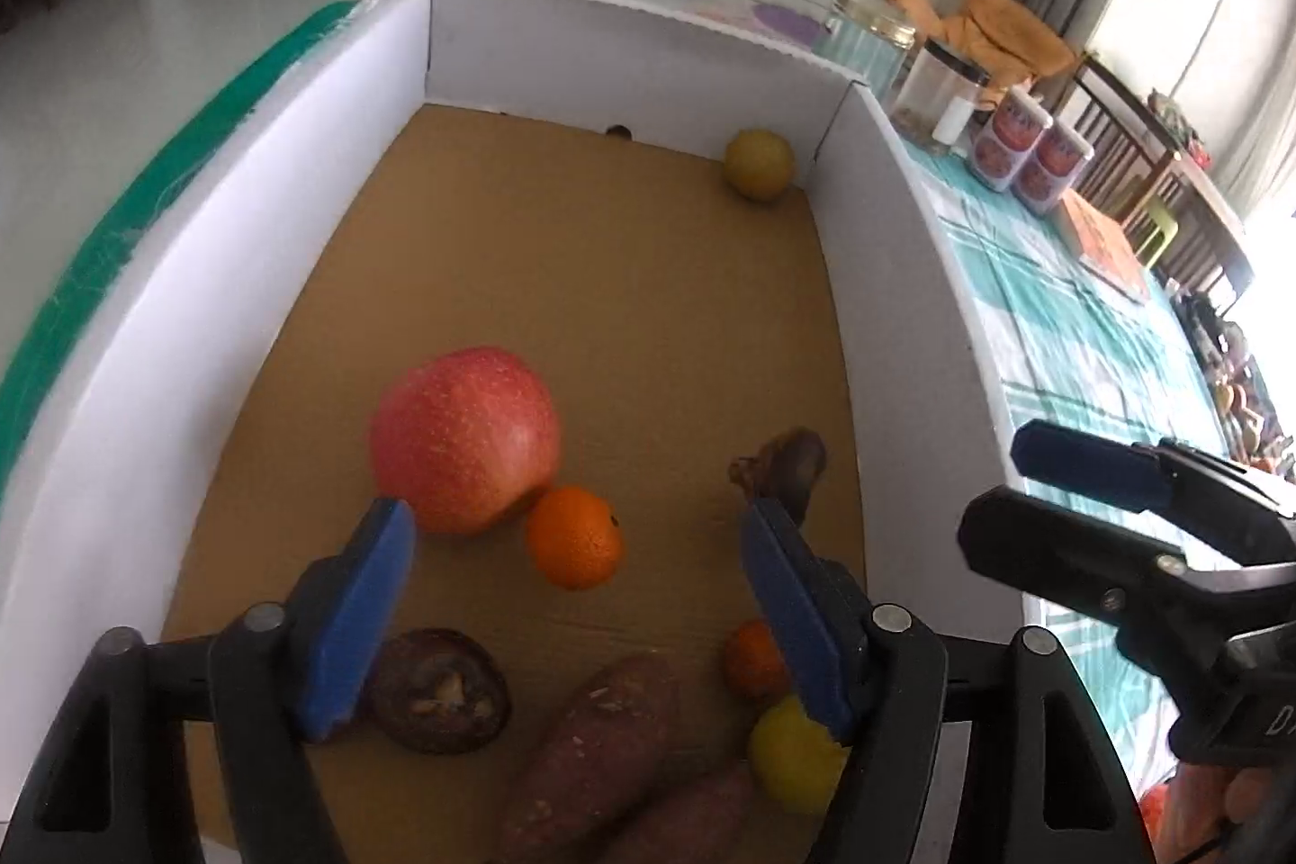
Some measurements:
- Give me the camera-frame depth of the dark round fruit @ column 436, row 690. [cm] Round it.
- 14 cm from the camera.
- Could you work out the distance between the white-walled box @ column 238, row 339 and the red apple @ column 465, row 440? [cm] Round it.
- I get 11 cm.
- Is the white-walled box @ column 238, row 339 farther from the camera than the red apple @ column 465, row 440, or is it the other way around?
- That's the white-walled box.
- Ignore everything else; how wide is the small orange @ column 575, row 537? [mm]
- It's about 30 mm across.
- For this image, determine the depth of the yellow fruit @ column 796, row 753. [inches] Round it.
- About 5 in from the camera.
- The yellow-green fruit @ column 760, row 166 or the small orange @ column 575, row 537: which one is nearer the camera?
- It looks like the small orange is nearer.
